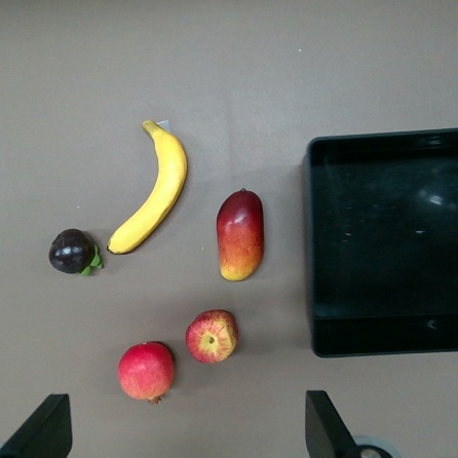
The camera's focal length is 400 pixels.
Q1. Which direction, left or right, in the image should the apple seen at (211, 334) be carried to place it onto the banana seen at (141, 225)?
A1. left

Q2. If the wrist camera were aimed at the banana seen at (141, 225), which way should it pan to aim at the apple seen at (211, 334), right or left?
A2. right

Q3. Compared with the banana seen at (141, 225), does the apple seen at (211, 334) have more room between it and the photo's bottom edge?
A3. no

